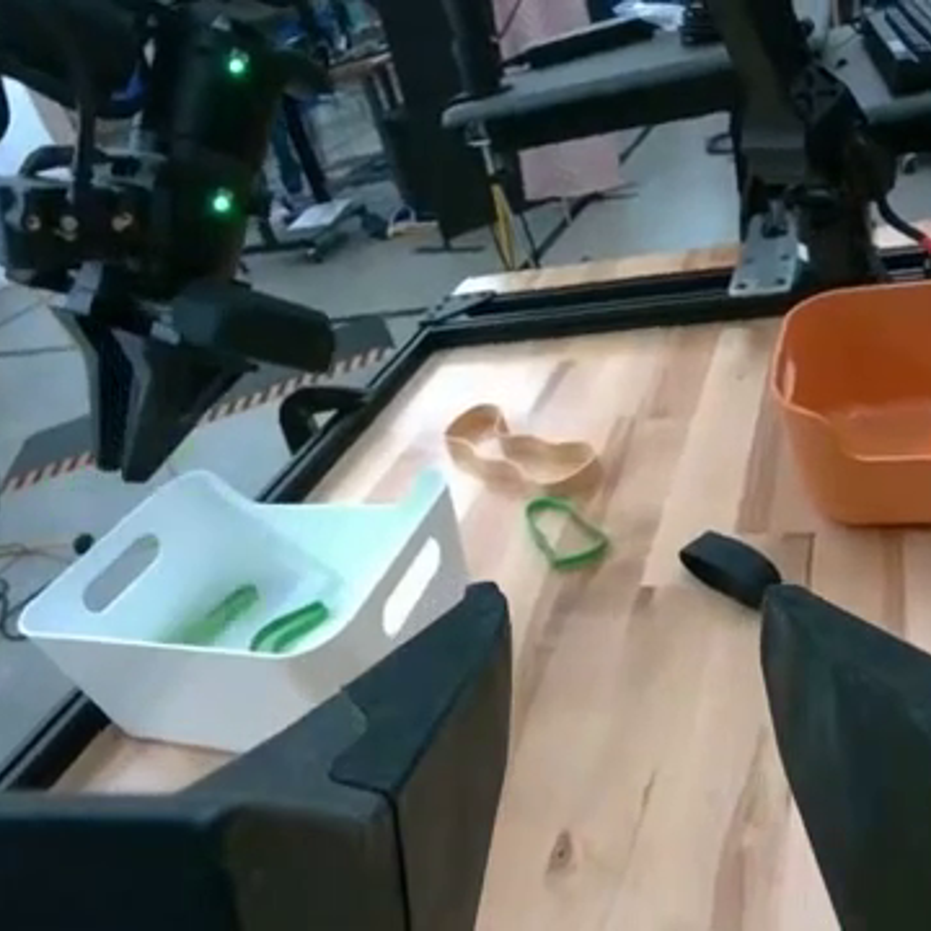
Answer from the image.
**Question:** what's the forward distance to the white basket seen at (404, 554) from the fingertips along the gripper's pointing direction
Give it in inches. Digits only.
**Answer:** 9.9

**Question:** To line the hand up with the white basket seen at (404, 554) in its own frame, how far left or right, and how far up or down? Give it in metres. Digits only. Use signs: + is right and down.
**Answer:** -0.084, 0.111

